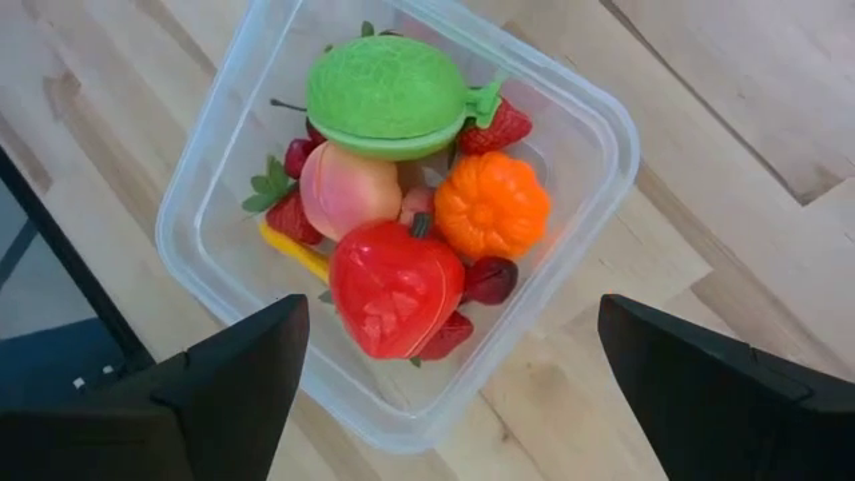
the glossy red fruit seen at (301, 146) lateral offset from jaws: Left by 7.8 cm
tool tip to the red strawberry seen at (509, 128) along axis: 10.7 cm
fingertips to the small toy strawberry seen at (274, 198) along approach axis: 13.6 cm
wrist image vertical delta from the gripper axis to the glossy red fruit seen at (301, 146): Up by 2.0 cm
the glossy red fruit seen at (301, 146) along-axis distance ahead of gripper: 14.0 cm
the red strawberry seen at (509, 128) vertical displacement from TCP boresight, wrist camera: Up by 3.3 cm
